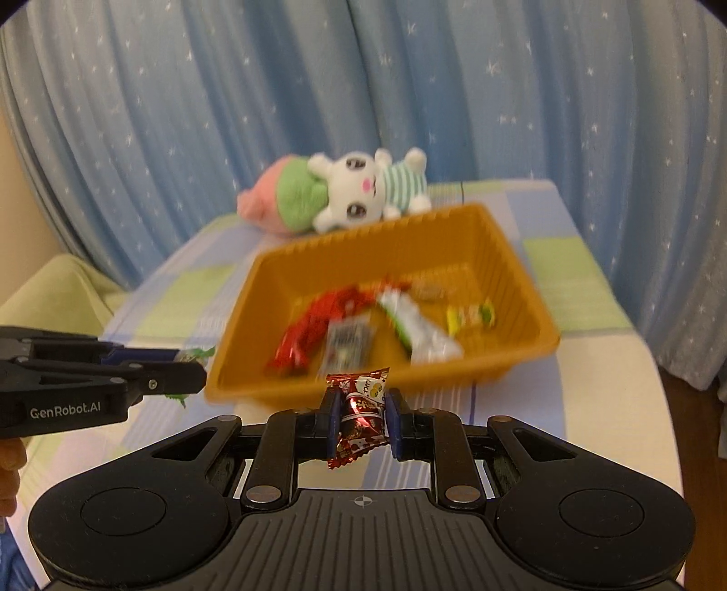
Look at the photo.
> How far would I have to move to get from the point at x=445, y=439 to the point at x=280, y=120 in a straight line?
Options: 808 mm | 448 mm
808 mm
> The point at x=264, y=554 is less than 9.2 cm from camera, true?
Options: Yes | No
Yes
